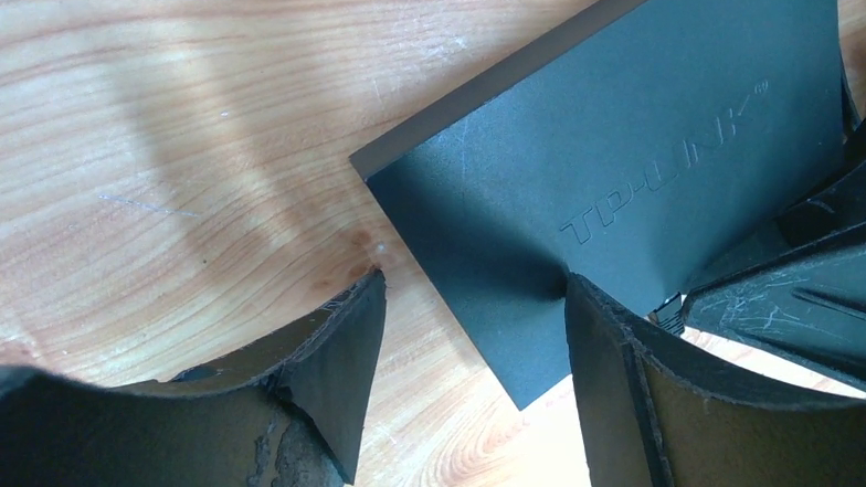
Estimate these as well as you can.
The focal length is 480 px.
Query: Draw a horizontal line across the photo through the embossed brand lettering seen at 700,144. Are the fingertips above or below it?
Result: The fingertips appear below the embossed brand lettering seen at 700,144 in the photo.
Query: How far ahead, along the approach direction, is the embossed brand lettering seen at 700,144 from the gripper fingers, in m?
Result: Around 0.036 metres forward.
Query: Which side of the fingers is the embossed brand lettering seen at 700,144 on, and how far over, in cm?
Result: I'd say 7.3 centimetres right.
